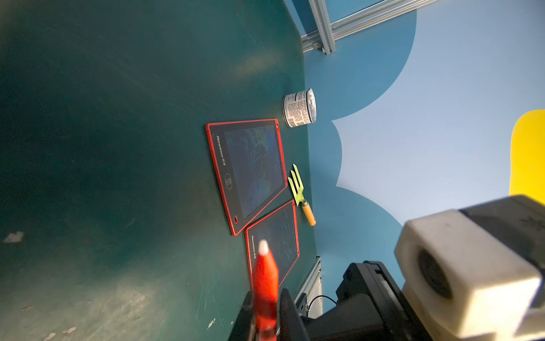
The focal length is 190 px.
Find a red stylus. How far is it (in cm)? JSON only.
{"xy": [265, 275], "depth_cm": 8.0}
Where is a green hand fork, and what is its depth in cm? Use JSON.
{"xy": [298, 193], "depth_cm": 50.4}
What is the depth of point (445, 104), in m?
0.517
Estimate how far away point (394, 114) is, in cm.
55.9
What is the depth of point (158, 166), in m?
0.172
